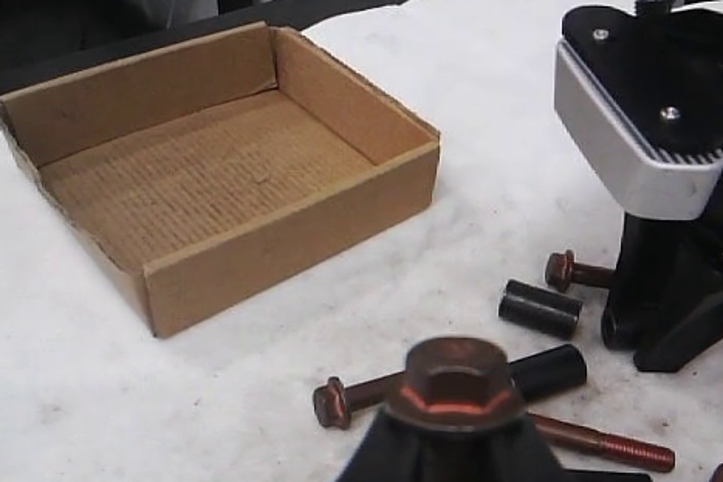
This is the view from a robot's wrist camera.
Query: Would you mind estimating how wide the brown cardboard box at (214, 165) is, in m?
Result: The true width of the brown cardboard box at (214, 165) is 0.163m.
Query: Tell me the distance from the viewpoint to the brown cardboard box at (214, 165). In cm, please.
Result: The brown cardboard box at (214, 165) is at a depth of 40.8cm.
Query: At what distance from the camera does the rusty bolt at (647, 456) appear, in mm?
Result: The rusty bolt at (647, 456) is at a depth of 285mm.
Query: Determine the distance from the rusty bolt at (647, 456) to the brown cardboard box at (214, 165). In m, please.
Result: The rusty bolt at (647, 456) and the brown cardboard box at (214, 165) sit about 0.261m from each other.
